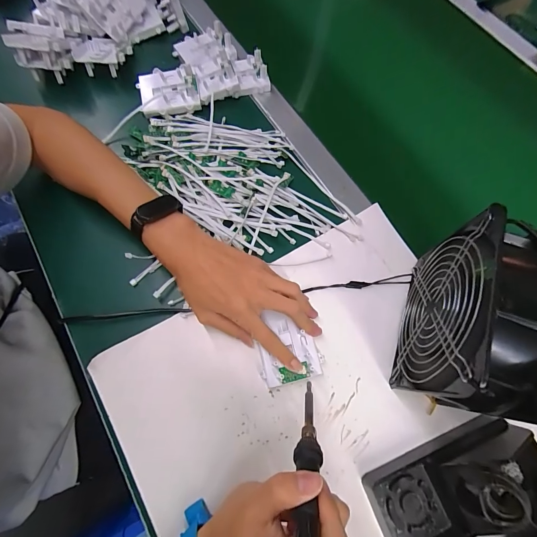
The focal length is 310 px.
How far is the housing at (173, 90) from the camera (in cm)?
44.1
